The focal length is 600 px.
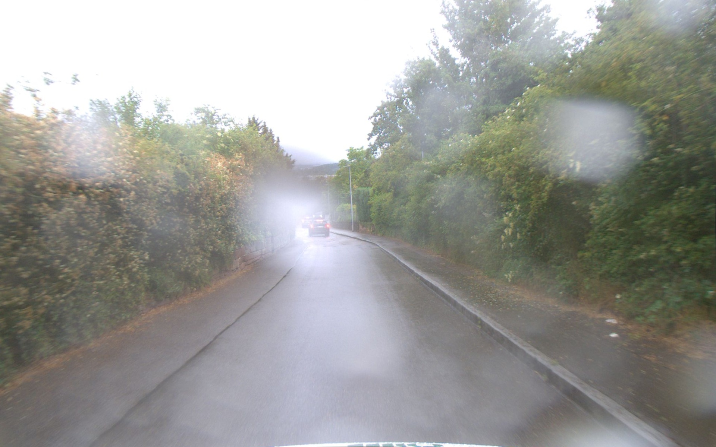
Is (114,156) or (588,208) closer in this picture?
(114,156)

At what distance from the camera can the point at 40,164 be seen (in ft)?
17.2

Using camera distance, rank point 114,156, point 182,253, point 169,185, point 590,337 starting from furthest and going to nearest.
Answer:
point 182,253, point 169,185, point 114,156, point 590,337

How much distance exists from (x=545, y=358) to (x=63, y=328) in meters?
5.32

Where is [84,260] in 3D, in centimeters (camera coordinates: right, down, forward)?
(-337, 47, 725)

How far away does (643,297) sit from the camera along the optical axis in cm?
716

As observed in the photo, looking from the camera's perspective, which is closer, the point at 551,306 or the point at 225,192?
the point at 551,306

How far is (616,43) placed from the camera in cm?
569

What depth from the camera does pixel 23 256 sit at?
576 centimetres

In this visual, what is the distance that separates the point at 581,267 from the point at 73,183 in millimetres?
7374

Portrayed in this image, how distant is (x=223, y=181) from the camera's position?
40.0 ft

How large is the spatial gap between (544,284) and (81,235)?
7515 mm

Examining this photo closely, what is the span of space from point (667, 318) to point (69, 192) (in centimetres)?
675

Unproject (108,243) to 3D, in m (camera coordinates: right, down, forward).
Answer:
(-3.27, 0.29, 7.72)

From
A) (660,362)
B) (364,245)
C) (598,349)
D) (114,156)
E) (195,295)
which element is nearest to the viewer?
(660,362)

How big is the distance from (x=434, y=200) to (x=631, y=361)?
1366 cm

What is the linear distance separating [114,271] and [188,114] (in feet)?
37.0

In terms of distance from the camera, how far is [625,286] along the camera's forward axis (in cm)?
824

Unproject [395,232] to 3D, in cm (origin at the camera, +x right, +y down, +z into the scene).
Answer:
(205, 82, 3925)

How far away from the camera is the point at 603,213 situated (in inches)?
300

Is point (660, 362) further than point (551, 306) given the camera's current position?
No

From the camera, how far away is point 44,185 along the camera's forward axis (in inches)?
219

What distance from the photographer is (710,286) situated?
6.11 metres
